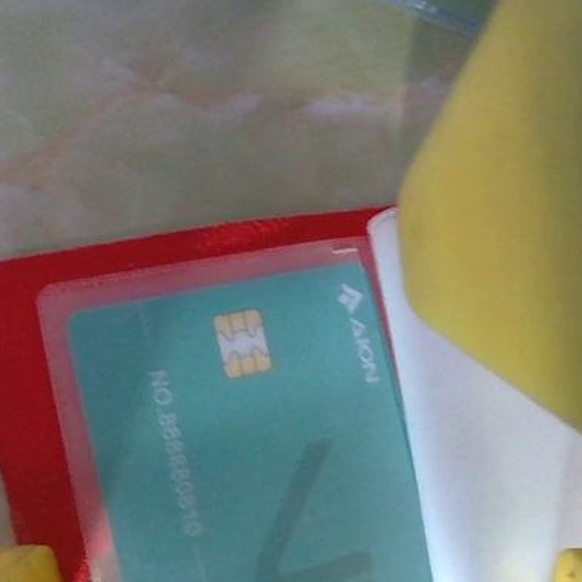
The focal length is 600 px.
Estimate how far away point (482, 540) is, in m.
0.108
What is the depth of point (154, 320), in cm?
10.2
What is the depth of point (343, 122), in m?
0.124
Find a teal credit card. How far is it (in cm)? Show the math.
Pixel: (243, 404)
Opposite edges: (114, 544), (415, 485)
Size in pixels = √((415 - 114)² + (544 - 485)²) = 307 px
True size ≈ 5.2 cm
Depth = focal length · true size / size in pixels = 600 · 5.2 / 307 = 10.2 cm
